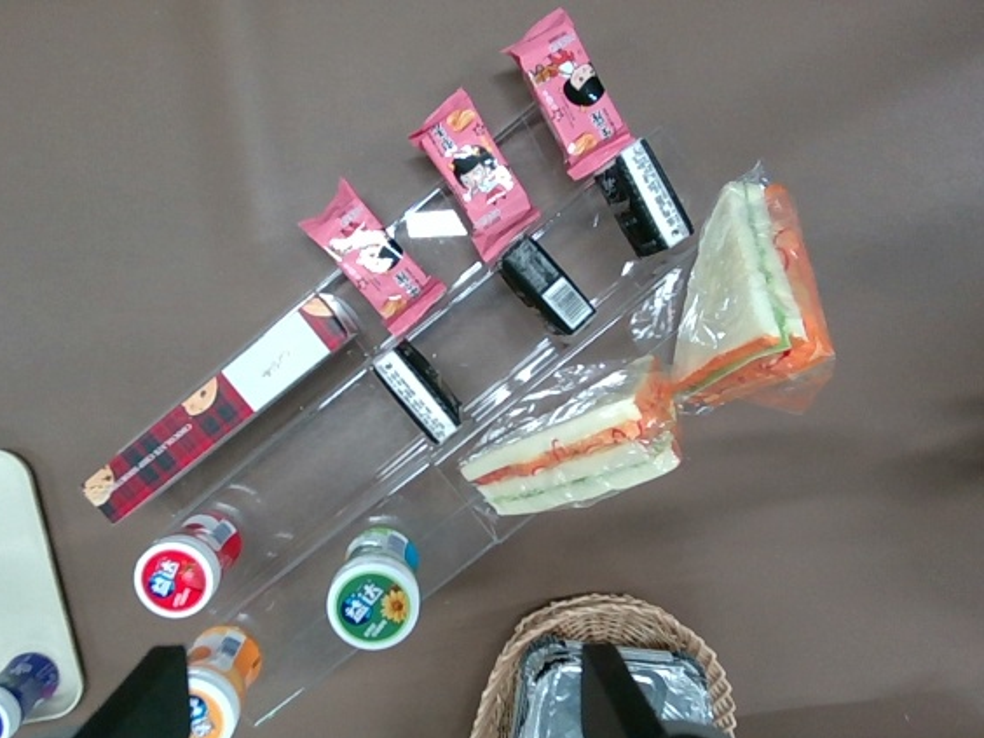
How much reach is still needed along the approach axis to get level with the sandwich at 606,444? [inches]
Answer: 9.0 in
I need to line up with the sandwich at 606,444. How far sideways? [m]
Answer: Right 0.106 m
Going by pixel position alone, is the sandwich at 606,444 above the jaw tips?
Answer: Yes
